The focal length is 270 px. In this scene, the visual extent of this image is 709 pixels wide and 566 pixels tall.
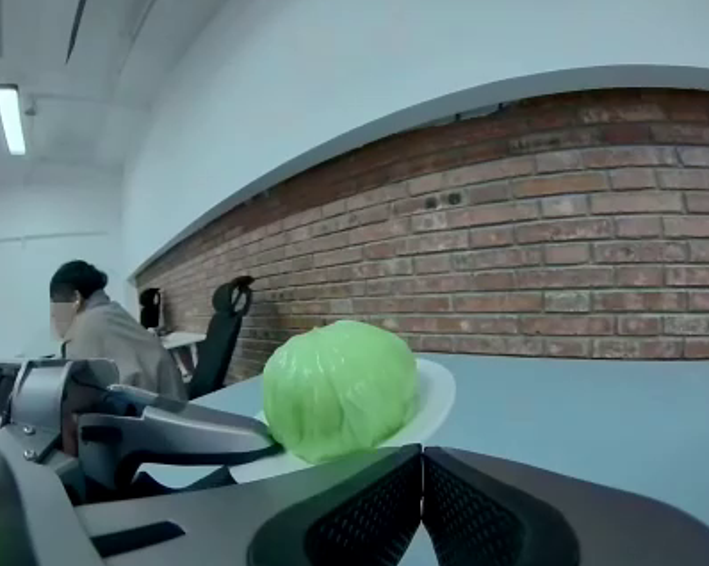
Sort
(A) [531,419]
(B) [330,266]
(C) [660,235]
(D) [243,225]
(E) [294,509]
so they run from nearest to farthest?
(E) [294,509]
(A) [531,419]
(C) [660,235]
(B) [330,266]
(D) [243,225]

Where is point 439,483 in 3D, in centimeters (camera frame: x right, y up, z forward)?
(2.7, -7.3, 7.8)

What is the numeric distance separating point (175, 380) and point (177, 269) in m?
1.501

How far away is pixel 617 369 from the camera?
38.2cm

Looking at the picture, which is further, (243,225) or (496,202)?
(243,225)

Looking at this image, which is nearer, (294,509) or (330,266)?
(294,509)

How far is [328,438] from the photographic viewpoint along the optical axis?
111 mm

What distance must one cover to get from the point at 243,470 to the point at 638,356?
0.755 m

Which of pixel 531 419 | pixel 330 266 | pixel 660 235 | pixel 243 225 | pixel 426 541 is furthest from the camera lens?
pixel 243 225

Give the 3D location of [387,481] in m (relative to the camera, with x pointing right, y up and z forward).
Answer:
(0.008, -0.066, 0.075)

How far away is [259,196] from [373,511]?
1.359 metres

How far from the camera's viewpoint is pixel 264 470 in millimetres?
117

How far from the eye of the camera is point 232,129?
1.157m

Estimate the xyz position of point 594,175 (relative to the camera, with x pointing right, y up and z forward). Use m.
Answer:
(0.533, 0.273, 0.449)

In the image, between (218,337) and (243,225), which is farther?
(243,225)

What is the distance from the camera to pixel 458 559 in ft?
0.196

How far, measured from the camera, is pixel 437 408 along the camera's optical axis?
0.384ft

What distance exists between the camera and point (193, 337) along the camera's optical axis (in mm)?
1750

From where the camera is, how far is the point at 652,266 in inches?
14.49

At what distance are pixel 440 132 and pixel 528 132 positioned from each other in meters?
0.242

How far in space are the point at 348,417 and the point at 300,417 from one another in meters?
0.024

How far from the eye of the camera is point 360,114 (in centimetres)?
70.6

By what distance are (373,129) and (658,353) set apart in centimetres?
94.4
